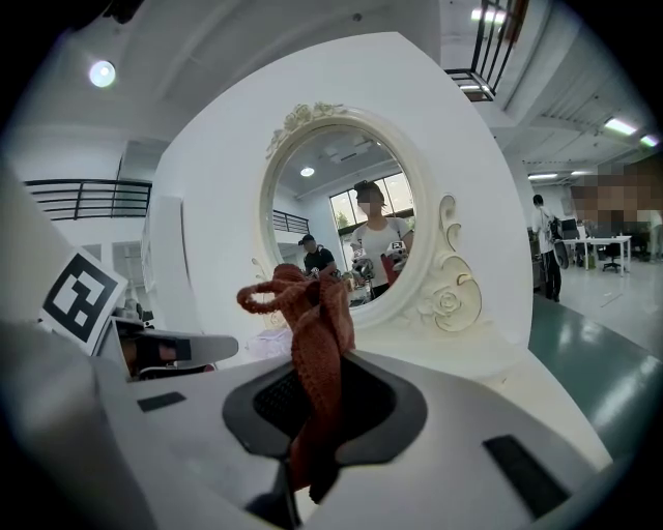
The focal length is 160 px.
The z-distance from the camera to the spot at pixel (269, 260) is 496 mm.
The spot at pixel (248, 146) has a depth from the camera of 517 mm.
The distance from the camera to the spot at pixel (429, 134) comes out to 280 mm.
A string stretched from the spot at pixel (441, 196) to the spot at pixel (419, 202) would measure 53 mm.
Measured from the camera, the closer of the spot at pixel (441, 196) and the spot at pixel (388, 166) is the spot at pixel (441, 196).
